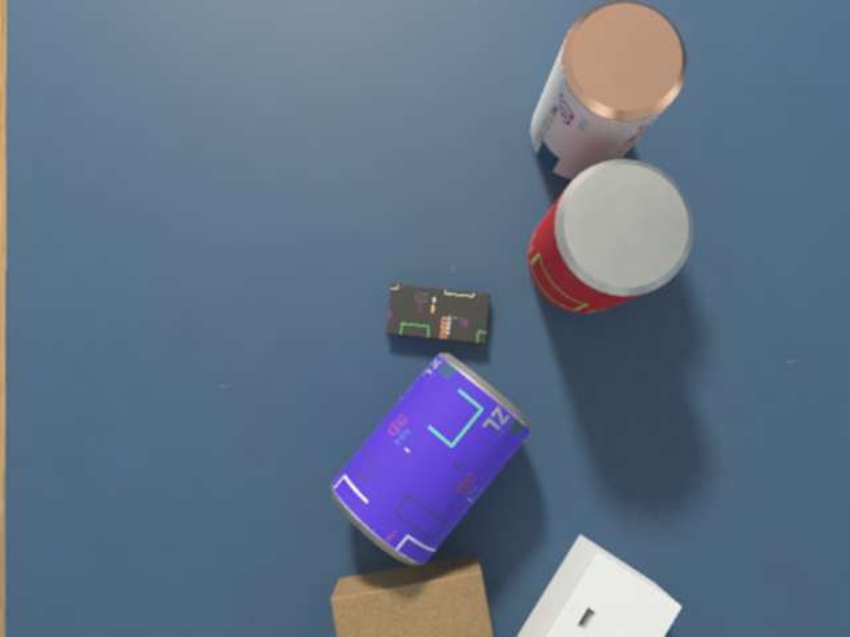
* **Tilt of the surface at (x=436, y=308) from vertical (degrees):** 90
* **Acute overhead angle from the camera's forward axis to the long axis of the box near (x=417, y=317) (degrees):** 85
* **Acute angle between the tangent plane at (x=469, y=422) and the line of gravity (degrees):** 87
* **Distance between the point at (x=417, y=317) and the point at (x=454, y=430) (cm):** 9.6
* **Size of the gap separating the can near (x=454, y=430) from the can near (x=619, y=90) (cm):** 14.4
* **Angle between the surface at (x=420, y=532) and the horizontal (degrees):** 33
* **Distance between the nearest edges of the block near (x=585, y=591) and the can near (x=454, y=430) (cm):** 7.3
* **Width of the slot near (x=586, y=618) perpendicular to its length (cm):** 0.6
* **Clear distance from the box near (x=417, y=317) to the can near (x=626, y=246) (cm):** 3.1
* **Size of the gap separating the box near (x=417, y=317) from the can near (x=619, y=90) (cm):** 9.4
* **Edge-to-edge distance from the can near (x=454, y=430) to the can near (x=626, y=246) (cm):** 7.2
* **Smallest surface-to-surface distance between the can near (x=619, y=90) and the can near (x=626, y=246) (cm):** 1.7
